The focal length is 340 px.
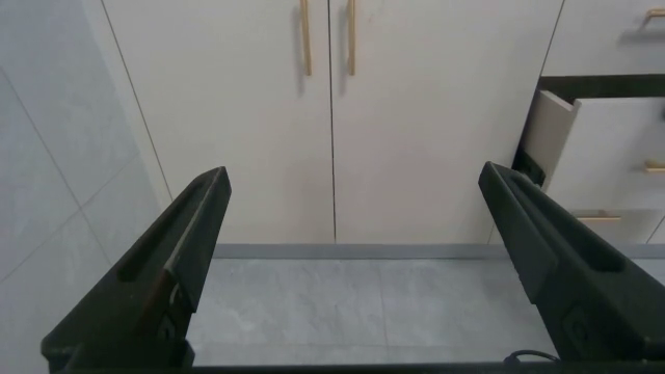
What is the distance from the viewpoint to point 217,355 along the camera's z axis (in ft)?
2.65

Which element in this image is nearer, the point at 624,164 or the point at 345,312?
the point at 624,164

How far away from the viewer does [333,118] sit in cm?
72.2

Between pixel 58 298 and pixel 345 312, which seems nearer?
pixel 58 298

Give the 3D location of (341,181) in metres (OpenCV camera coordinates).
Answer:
(0.023, -0.024, 0.816)

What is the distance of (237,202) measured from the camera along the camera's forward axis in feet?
2.81

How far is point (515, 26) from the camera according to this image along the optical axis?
1.993 ft

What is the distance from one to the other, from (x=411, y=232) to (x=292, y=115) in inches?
17.65

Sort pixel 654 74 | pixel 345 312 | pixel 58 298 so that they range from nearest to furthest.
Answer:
pixel 58 298
pixel 654 74
pixel 345 312

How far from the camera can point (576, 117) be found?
593 mm

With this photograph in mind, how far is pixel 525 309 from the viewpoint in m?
0.87

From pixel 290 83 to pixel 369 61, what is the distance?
16.3 cm

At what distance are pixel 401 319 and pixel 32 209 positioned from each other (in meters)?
0.80

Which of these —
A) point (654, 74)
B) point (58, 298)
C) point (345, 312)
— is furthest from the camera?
point (345, 312)

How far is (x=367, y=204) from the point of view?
85.6 centimetres

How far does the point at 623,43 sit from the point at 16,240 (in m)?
1.08

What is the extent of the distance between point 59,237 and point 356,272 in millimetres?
710

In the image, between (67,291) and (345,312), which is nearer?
(67,291)

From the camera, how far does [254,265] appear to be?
1029 millimetres

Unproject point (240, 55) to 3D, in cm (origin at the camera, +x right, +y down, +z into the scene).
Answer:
(-17.7, -26.3, 64.8)

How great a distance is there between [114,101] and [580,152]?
3.088 feet

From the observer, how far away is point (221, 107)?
711 mm

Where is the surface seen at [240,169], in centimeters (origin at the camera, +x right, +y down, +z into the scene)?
(-21.7, -5.1, 80.0)
